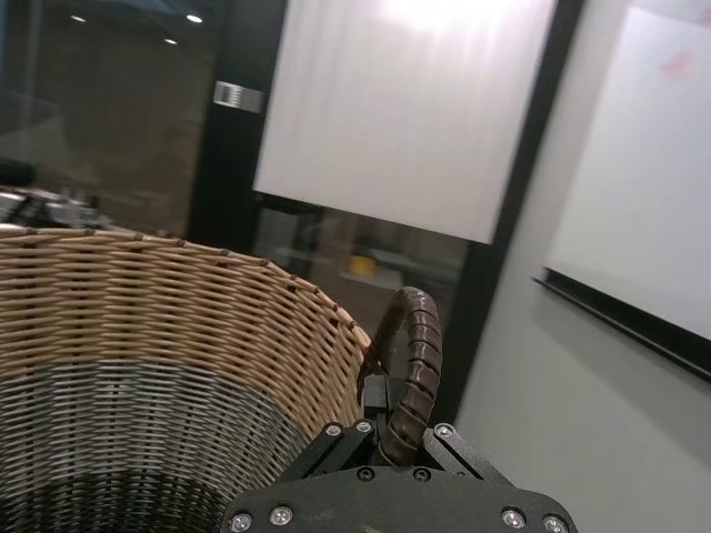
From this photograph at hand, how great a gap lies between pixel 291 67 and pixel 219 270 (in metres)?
1.569

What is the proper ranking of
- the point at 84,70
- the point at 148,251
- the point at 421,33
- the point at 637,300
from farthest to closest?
the point at 84,70, the point at 421,33, the point at 637,300, the point at 148,251

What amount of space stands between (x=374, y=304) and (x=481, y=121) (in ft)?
2.737

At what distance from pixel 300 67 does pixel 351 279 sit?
2.912 feet

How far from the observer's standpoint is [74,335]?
15.40 inches

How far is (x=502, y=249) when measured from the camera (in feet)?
5.531

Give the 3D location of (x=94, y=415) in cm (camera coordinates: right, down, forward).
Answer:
(-24.9, 14.0, 41.4)

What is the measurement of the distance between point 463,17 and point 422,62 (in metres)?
0.208

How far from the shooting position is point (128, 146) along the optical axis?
2.163 metres

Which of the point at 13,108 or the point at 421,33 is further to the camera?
the point at 13,108

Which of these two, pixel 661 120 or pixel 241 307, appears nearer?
pixel 241 307

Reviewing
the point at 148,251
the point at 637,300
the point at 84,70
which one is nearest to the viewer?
the point at 148,251

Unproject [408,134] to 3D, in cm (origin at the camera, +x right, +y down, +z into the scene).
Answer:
(20.4, -51.9, 169.5)

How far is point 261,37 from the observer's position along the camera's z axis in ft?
5.922

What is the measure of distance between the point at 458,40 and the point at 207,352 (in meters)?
1.577

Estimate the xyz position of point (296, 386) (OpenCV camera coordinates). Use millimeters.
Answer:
(-57, 113, 420)

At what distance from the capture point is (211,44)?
6.448 ft

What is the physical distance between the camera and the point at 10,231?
0.348 m

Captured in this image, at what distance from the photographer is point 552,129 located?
1.506 metres

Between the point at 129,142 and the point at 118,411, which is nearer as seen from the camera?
the point at 118,411

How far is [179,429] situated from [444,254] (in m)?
1.437

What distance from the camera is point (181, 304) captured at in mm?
420

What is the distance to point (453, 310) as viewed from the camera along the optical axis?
1779 mm
